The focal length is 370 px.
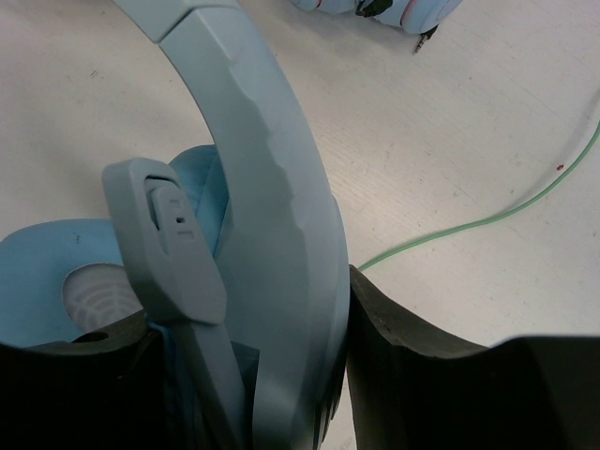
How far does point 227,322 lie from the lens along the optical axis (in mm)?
86

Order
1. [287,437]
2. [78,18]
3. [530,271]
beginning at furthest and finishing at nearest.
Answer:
[530,271] > [78,18] > [287,437]

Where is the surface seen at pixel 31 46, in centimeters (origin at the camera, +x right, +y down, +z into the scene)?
(-20.3, -13.9, 27.4)

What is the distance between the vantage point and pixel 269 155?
0.08 metres

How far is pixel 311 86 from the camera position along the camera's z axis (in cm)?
28.5

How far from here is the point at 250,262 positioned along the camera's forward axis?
0.08 metres

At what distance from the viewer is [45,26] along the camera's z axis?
0.27 metres

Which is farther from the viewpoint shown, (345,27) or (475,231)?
(475,231)

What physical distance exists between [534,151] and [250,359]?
0.31m

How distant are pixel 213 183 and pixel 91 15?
0.900 feet

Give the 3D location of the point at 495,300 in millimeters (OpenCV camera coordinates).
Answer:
(165, 59, 309)

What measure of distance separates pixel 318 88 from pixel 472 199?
0.15m

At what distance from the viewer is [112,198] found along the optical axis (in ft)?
0.21

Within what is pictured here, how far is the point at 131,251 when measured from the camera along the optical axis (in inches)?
2.55

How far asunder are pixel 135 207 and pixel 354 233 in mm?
245

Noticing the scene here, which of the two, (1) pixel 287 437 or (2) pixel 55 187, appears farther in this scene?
(2) pixel 55 187

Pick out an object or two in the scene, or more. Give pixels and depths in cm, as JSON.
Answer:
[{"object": "headphones", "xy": [273, 187], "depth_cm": 7.8}]

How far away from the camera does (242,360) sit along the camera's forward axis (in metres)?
0.09
